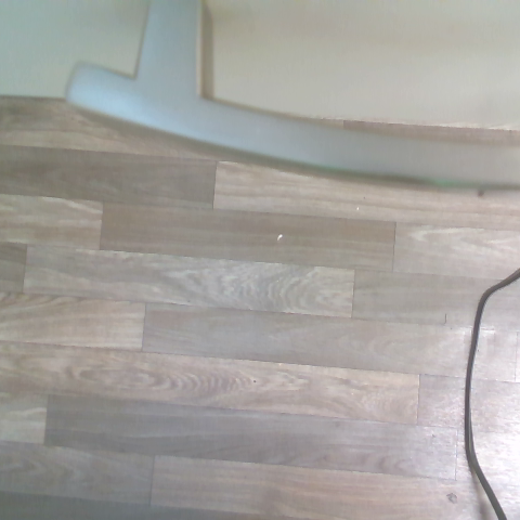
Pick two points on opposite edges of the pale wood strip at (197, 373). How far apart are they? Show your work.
True size ≈ 6.2 cm
Endpoints: (195, 404), (199, 357)
Size in the image = √((199 - 195)² + (404 - 357)²) = 47 px
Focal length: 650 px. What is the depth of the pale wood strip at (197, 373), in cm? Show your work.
Distance = focal length × true size / size in the image = 650 × 6.2 / 47 = 85.7 cm
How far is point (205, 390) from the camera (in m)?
0.884
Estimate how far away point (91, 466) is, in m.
0.888
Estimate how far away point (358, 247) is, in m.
0.881
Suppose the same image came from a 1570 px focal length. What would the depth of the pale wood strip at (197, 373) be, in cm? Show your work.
Distance = focal length × true size / size in the image = 1570 × 6.2 / 47 = 207.1 cm
